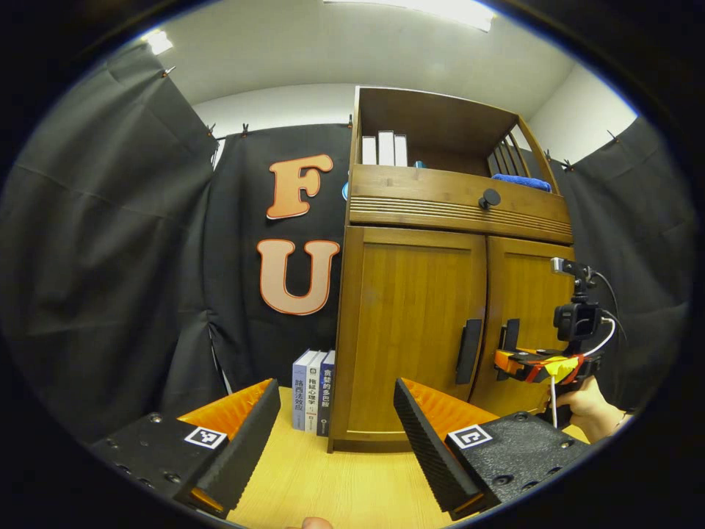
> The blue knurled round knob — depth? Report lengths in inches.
Can't see any blue knurled round knob.
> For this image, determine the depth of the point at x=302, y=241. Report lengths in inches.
Approximately 35.0 inches.
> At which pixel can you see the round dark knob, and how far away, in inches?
x=490, y=197, 15.5 inches
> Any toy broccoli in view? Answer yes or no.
No.
